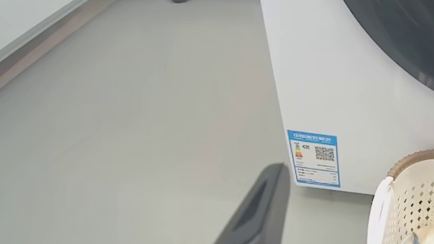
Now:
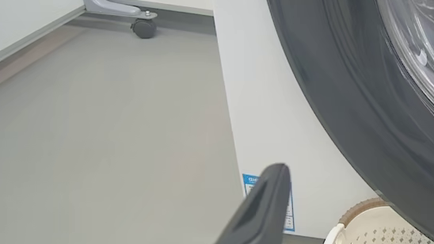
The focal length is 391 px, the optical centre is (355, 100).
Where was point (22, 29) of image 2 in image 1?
out of view
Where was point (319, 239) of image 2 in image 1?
[368, 195]
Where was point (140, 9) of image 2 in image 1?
out of view
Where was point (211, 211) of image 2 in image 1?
[256, 169]
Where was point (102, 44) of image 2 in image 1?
[138, 11]
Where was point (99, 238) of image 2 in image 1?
[151, 196]
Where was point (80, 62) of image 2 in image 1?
[119, 29]
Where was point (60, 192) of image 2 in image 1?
[111, 154]
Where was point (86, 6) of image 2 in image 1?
out of view
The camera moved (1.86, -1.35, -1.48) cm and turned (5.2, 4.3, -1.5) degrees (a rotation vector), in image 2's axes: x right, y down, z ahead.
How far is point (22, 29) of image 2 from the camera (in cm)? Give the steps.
Same point in image 1: out of view, so can't triangulate
Depth by eye ≈ 79.6 cm
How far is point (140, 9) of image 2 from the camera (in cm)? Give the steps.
Same point in image 1: out of view, so can't triangulate
Depth by eye ≈ 97.4 cm
